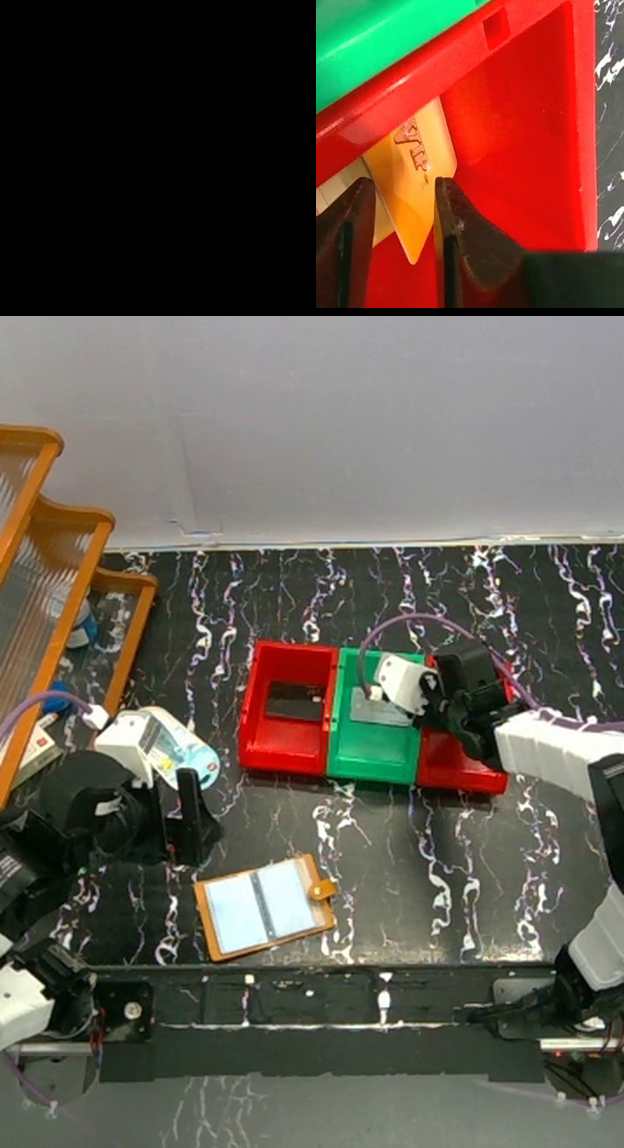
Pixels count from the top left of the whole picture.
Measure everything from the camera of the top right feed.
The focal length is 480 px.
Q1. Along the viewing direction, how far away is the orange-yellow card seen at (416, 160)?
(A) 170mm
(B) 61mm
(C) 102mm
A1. (A)

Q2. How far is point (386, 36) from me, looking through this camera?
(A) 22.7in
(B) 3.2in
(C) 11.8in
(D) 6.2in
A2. (B)

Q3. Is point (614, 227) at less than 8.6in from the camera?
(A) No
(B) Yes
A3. (A)

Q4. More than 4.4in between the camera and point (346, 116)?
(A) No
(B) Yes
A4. (A)

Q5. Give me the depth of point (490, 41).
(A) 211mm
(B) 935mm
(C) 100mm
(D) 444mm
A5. (C)

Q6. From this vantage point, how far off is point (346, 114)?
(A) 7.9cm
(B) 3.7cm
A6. (A)

